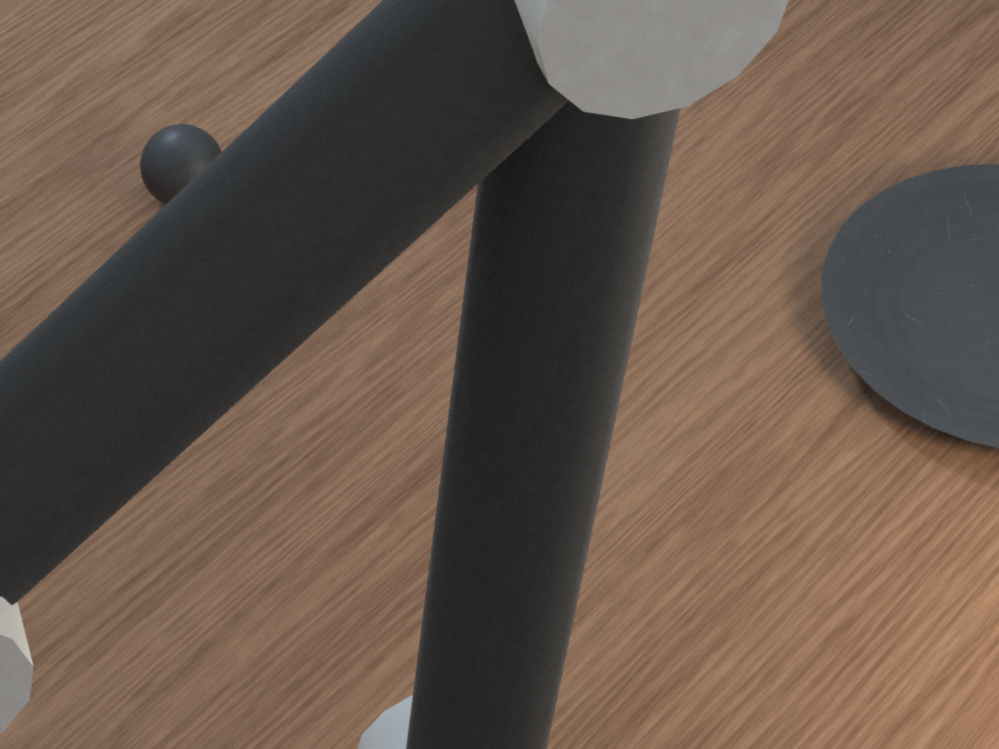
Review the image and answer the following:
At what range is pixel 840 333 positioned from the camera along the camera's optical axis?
1.415 m

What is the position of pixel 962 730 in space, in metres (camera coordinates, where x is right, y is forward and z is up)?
(0.259, 1.242, -0.200)

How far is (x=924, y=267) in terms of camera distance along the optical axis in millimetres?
1474

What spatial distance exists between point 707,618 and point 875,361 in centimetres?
22.0

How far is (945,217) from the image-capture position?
1.496m

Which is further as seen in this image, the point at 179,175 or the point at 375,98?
the point at 179,175

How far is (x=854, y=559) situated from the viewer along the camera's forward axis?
132.1 centimetres

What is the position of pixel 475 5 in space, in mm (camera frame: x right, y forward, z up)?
(-7, 644, 107)

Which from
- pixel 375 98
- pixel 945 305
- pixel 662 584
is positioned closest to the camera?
pixel 375 98

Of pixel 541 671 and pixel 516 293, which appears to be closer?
pixel 516 293

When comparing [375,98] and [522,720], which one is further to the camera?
[522,720]

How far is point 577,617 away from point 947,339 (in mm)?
324

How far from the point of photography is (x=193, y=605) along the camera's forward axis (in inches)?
51.30

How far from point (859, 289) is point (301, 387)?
1.209ft

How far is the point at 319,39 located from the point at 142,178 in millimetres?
209

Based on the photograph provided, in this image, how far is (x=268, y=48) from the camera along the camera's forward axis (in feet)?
5.352

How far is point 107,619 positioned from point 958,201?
0.633 metres

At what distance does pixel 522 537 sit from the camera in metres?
0.826

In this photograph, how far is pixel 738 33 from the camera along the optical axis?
65.2cm

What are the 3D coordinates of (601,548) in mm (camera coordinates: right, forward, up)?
(61, 1328, -104)

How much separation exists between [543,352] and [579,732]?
53.2cm

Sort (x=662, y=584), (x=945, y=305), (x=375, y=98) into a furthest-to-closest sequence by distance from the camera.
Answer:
(x=945, y=305) > (x=662, y=584) > (x=375, y=98)

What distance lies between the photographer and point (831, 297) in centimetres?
143.6
